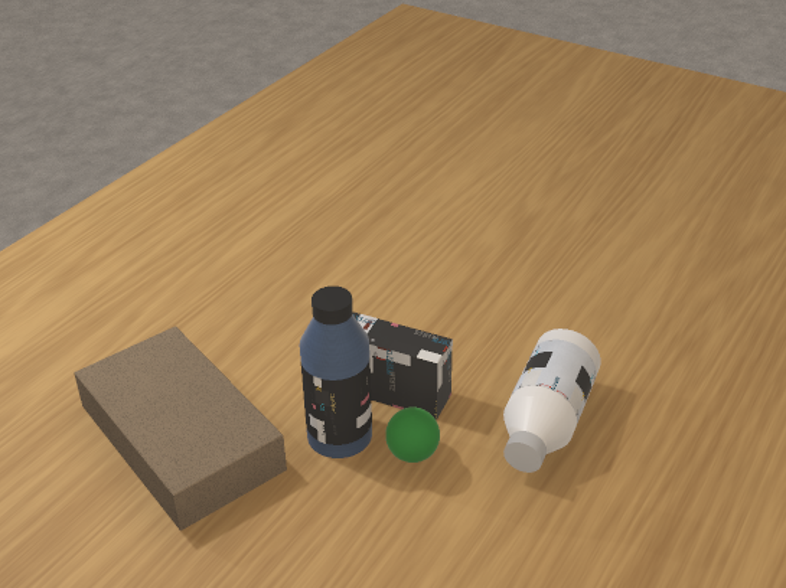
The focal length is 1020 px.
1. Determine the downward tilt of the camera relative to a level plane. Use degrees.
38
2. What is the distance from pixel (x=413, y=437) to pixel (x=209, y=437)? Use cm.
15.4
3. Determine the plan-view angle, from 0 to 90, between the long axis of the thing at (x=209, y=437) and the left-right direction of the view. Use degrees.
51
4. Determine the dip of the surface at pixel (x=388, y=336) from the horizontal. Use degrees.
0
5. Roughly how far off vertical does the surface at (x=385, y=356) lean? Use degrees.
1
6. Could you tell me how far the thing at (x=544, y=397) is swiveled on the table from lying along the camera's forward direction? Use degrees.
24
